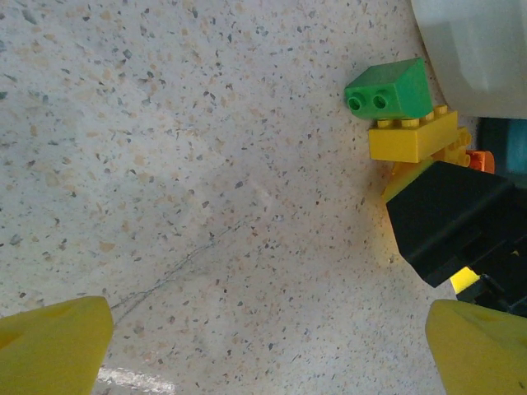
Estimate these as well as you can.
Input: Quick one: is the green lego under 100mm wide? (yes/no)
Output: Yes
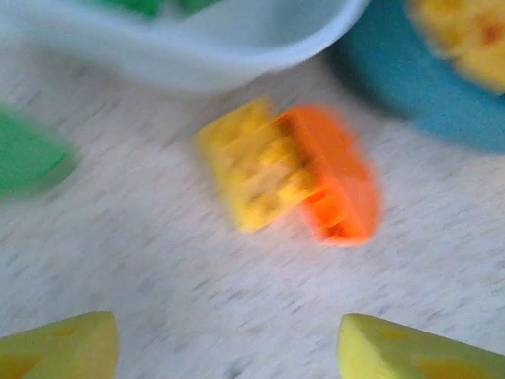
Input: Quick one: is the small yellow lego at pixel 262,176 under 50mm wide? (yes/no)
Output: Yes
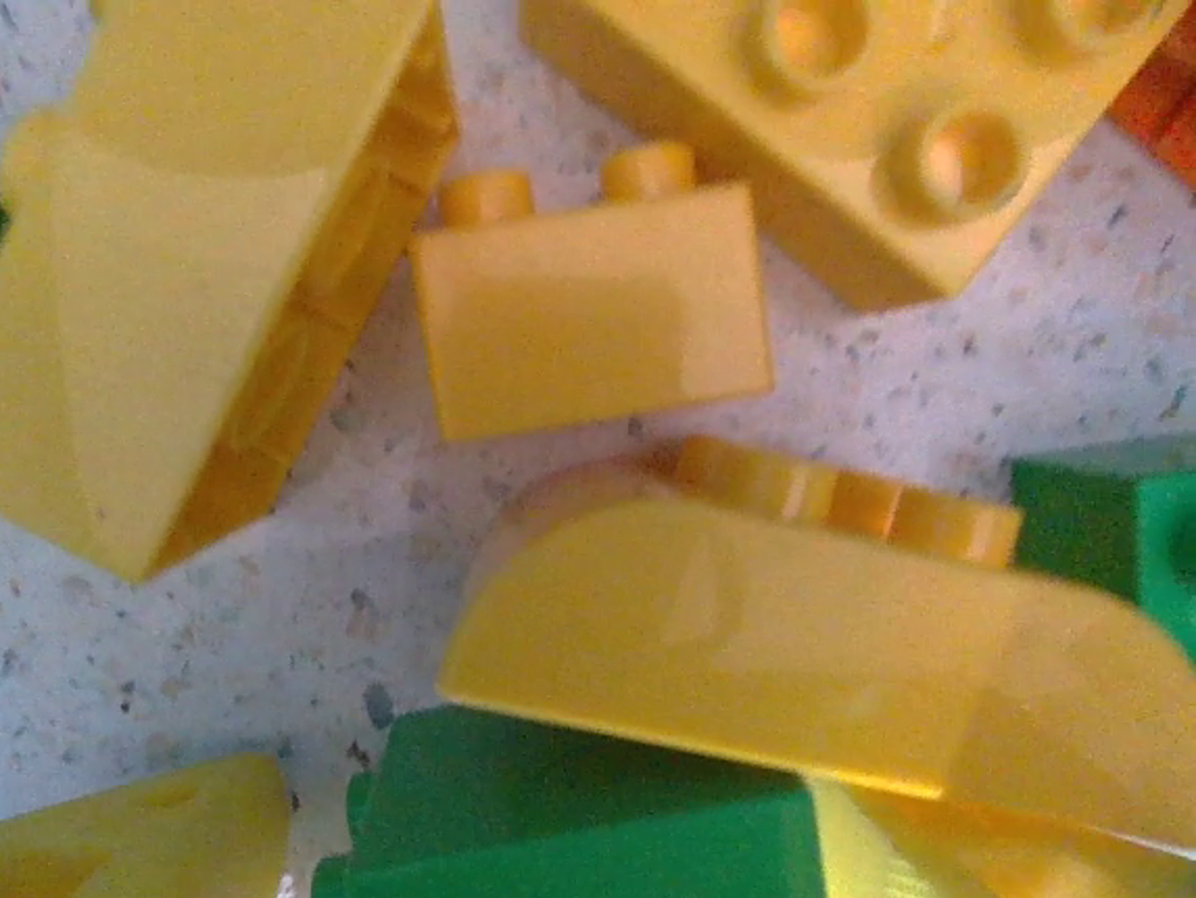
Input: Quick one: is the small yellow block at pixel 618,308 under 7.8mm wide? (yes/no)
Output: No
